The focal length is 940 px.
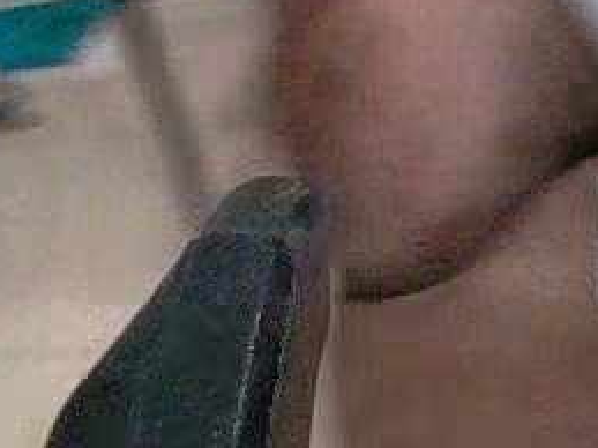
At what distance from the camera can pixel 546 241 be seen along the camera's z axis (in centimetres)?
74.7

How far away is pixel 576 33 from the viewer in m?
0.758

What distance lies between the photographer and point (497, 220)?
76.1cm

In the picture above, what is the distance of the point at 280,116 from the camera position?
0.694 metres

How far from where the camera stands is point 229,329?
0.226 ft
